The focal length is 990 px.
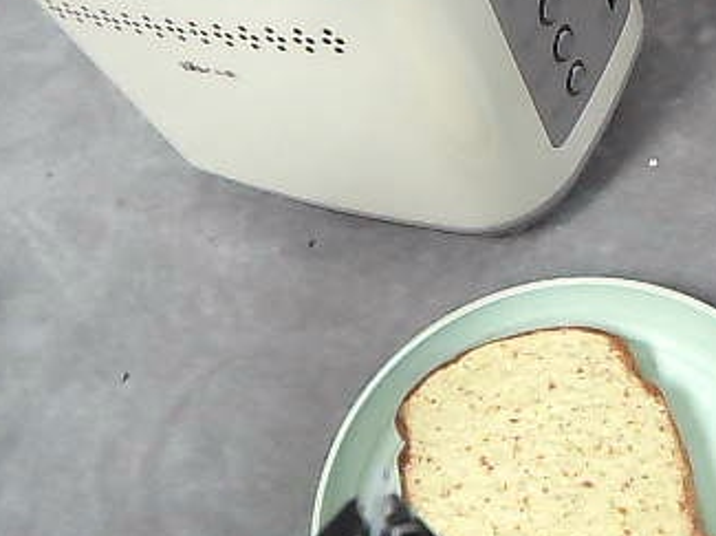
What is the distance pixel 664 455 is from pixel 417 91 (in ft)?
0.545

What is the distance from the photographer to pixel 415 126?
0.402 meters

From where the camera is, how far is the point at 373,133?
418mm

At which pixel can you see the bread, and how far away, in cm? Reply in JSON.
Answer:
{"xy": [576, 490], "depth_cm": 37.4}

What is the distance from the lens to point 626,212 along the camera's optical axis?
0.456 meters

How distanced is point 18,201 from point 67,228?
0.181 feet

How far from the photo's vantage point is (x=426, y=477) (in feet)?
1.322

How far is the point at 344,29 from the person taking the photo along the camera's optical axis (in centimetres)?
36.1

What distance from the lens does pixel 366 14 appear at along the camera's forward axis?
35.2 centimetres

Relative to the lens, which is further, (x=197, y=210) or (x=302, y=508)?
(x=197, y=210)

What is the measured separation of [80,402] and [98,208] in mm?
136

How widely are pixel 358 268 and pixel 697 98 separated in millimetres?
181

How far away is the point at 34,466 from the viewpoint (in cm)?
52.1

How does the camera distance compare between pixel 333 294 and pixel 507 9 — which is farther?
pixel 333 294

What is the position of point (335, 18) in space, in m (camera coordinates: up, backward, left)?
(0.088, -0.357, 0.008)

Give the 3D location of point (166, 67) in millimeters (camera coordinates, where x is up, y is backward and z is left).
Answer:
(89, -453, 85)

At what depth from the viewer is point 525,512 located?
14.87 inches

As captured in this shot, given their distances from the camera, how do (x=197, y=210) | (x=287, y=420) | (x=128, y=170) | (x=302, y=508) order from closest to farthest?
(x=302, y=508) < (x=287, y=420) < (x=197, y=210) < (x=128, y=170)
